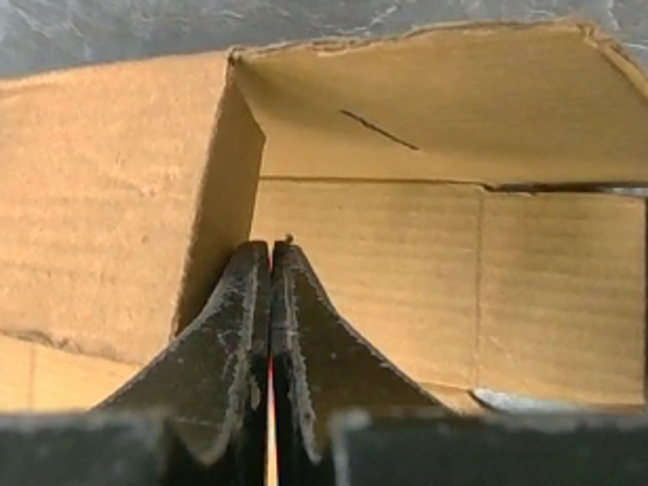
Operator: does the spot at 535,49 sit closer to the lens than the spot at 176,102 does
Return a boolean.
Robot: true
Operator: In the actual world, the spot at 148,189 is how far from the spot at 307,292? Answer in a sentence.
Robot: The estimated distance from the spot at 307,292 to the spot at 148,189 is 3.1 centimeters.
Operator: Checking: how far is the spot at 307,292 from my camera right now? Answer in a sentence.
Robot: In this image, the depth of the spot at 307,292 is roughly 11.9 centimeters.
Operator: If I'm looking through this camera, how far away is the spot at 148,189? Answer in a sentence.
Robot: The camera's distance to the spot at 148,189 comes out to 12.8 centimeters.
Operator: How far is the spot at 17,324 located from the spot at 644,108? Answer in a sentence.
Robot: distance from the spot at 17,324 to the spot at 644,108 is roughly 10.4 centimeters
